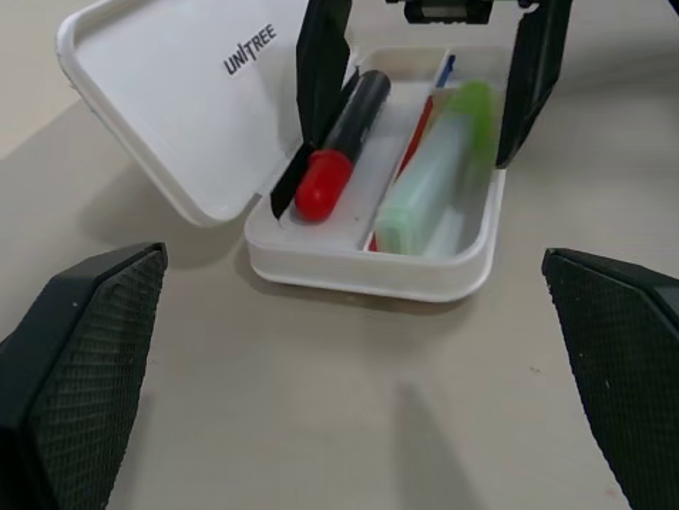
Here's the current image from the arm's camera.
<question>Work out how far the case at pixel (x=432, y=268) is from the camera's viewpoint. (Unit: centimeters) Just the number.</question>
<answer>17.1</answer>
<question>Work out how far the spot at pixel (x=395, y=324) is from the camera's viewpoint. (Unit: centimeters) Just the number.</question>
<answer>18.2</answer>
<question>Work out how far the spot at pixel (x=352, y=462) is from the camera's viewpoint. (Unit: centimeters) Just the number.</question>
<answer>14.5</answer>
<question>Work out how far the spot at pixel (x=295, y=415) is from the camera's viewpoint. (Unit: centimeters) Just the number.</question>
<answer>15.8</answer>
